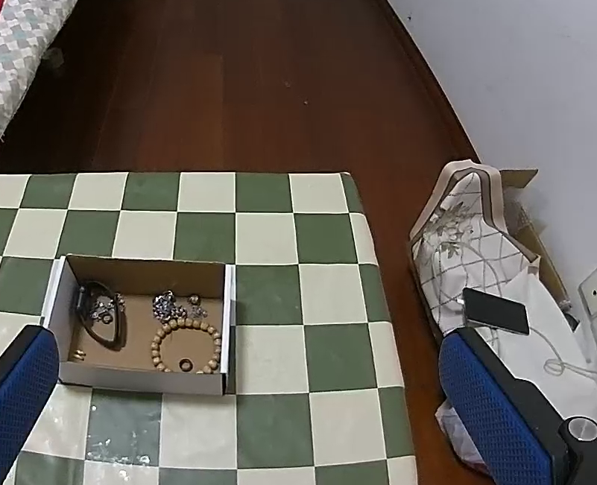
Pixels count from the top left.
Q: How far away does the point at column 456, row 455 sit from the point where this was shot, in mm? Return JSON.
A: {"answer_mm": 843}
Q: The point at column 236, row 194 or the point at column 433, row 150: which one is nearer the camera? Return JSON.
A: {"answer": "point at column 236, row 194"}
Q: Please tell me the depth of the point at column 422, row 240 as seen from the camera. Report lengths in mm. Return JSON.
A: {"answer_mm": 891}
Q: Compare the depth of the point at column 47, row 115 and the point at column 195, row 226. Which is farther? Return JSON.
A: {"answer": "point at column 47, row 115"}
Q: Straight-line distance, the point at column 433, row 150 to the point at column 456, row 455, in mm? Return JSON.
A: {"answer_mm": 914}
Q: How far away from the viewer does the point at column 381, row 177 sit, in mm? Return JSON.
A: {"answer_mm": 1284}
Q: I want to know how far the point at column 195, row 226 is from the point at column 47, row 115. Report lengths in mm. Return JSON.
A: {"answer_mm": 1024}
Q: Distance between the point at column 422, row 240 and the point at column 381, row 177 please
Report lengths in mm. Return JSON.
A: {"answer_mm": 432}
